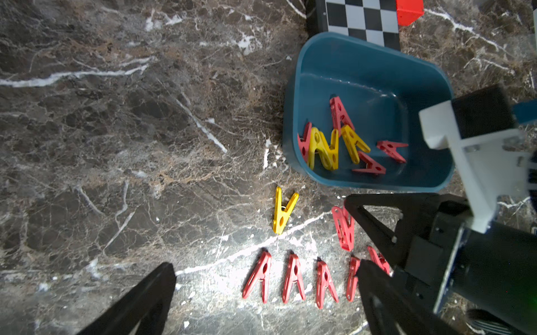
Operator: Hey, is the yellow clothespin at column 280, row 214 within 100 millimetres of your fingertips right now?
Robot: Nope
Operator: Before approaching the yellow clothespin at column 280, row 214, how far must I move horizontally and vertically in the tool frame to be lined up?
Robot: Right by 2.2 centimetres, down by 7.8 centimetres
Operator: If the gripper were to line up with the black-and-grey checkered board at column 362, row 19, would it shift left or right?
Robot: Right
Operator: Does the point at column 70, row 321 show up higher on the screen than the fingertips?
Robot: Nope
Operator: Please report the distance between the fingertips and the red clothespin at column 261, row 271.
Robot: Roughly 15.8 centimetres
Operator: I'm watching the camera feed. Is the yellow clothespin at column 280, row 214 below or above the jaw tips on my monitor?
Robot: Above
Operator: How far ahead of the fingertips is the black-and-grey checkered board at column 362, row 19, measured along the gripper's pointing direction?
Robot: Roughly 27.3 centimetres
